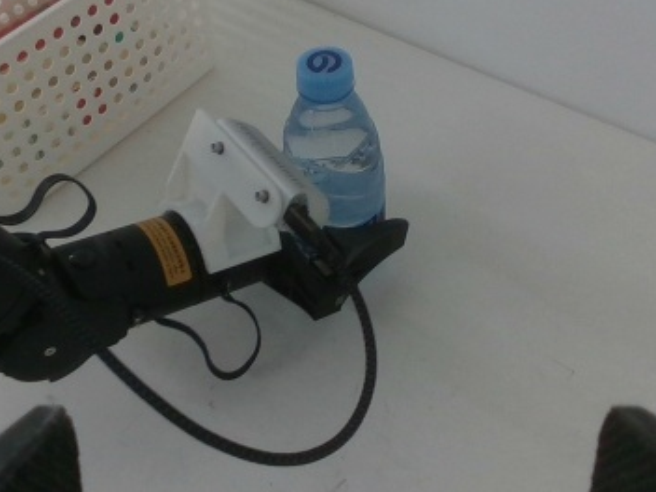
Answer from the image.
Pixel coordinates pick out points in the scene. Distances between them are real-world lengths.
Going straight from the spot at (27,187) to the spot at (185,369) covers 20 centimetres.
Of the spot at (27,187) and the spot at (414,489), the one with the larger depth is the spot at (27,187).
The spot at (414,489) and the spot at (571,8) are 36 centimetres apart.
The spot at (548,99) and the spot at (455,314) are 22 centimetres apart.
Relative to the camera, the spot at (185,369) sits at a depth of 53 centimetres.
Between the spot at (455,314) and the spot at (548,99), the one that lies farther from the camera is the spot at (548,99).
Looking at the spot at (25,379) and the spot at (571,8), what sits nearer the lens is the spot at (25,379).
